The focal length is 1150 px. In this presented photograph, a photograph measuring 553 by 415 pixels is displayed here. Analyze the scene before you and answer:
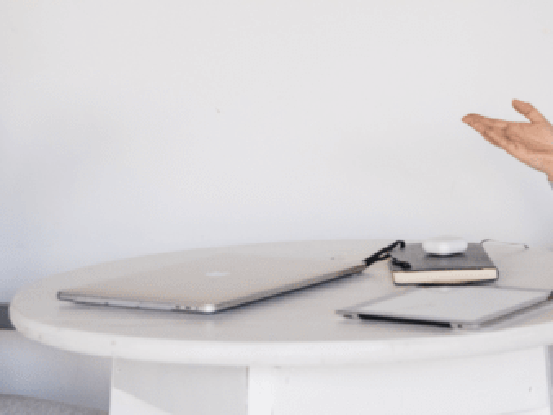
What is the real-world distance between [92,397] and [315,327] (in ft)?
3.34

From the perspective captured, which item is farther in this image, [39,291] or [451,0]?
[451,0]

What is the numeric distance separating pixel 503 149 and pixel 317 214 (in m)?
0.37

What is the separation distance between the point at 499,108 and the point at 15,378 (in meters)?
1.02

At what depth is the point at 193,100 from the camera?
2.06 m

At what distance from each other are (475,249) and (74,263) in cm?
82

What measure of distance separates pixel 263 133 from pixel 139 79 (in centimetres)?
24

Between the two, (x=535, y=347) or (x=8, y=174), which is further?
(x=8, y=174)

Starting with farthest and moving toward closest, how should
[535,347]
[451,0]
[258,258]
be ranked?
[451,0], [258,258], [535,347]

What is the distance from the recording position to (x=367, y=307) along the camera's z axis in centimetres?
125

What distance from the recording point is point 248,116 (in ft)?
6.77

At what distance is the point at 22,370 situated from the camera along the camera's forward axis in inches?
83.9

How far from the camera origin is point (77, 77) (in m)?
2.07

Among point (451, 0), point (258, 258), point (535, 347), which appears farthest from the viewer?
point (451, 0)

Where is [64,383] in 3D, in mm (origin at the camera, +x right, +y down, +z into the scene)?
(-393, 324, 2130)

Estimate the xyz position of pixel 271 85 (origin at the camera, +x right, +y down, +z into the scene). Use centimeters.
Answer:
(-1, -22, 206)

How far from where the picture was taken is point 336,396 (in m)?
1.23

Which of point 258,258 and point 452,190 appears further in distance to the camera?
point 452,190

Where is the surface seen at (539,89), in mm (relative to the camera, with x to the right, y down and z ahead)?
(468, -211, 2044)

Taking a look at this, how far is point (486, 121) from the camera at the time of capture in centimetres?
180

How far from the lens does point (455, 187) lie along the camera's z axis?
2.06 meters

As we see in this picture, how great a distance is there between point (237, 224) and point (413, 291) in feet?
2.50

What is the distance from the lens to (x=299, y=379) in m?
1.21
